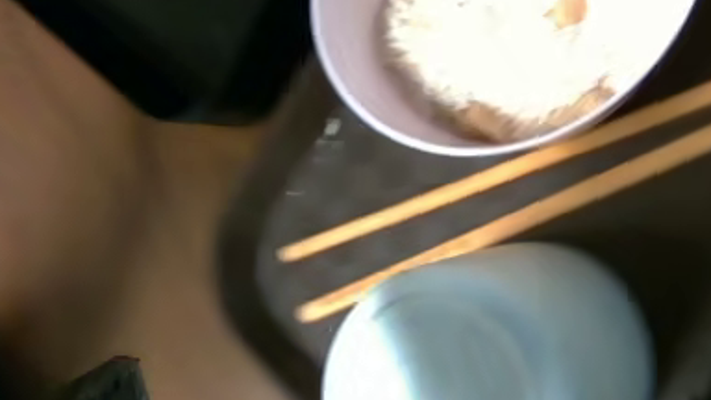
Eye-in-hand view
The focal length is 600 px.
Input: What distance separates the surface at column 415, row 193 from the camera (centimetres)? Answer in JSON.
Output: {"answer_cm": 22.4}
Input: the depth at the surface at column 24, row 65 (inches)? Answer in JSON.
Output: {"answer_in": 14.2}
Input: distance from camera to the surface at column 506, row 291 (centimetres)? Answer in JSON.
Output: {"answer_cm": 12.4}
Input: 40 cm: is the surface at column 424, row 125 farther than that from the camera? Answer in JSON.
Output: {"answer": false}
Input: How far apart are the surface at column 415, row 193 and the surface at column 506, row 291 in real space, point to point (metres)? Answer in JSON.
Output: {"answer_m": 0.102}
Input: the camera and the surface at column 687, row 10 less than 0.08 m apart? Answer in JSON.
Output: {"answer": false}
